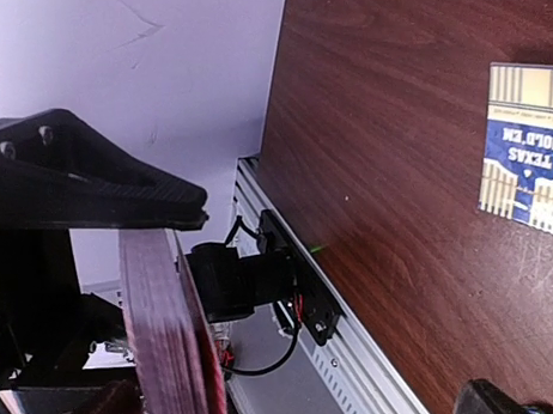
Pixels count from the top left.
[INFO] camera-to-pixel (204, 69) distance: 53 cm.
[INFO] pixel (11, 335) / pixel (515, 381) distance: 29 cm.
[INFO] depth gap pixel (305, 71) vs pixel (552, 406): 23 cm.
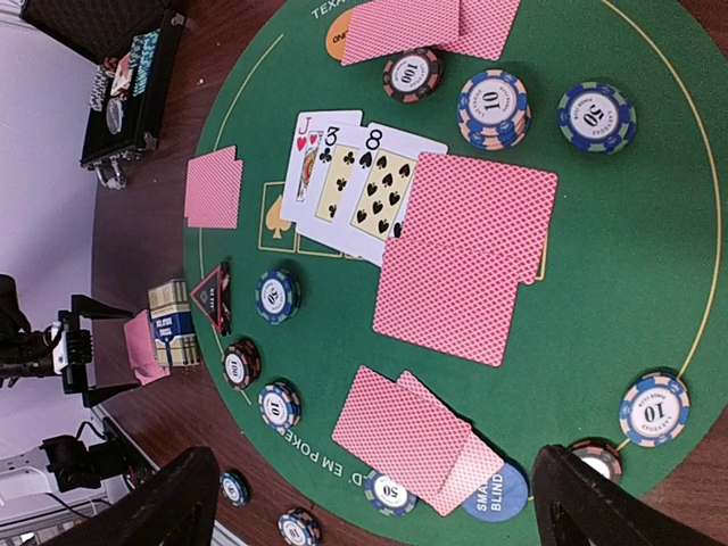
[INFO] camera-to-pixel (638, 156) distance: 16 cm.
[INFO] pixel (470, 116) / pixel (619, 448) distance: 21 cm.
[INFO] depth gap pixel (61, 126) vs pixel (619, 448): 36 cm.
